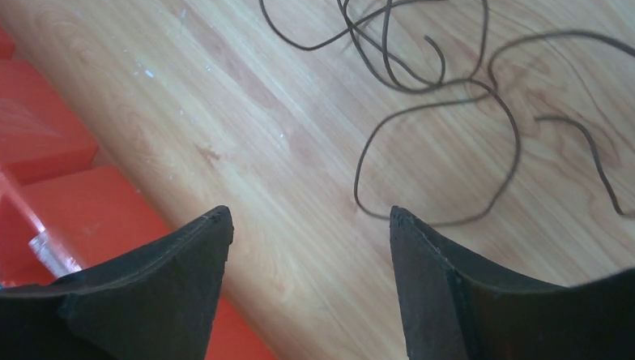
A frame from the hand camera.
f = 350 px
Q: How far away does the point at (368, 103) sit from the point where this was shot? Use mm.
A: Approx. 196 mm
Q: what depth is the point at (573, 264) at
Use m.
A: Approx. 0.177 m
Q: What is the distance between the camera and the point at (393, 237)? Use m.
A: Approx. 0.137 m
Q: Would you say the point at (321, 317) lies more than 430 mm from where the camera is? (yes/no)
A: No
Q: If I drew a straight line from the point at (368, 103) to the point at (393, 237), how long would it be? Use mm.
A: Approx. 89 mm
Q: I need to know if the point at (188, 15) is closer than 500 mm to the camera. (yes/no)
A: Yes
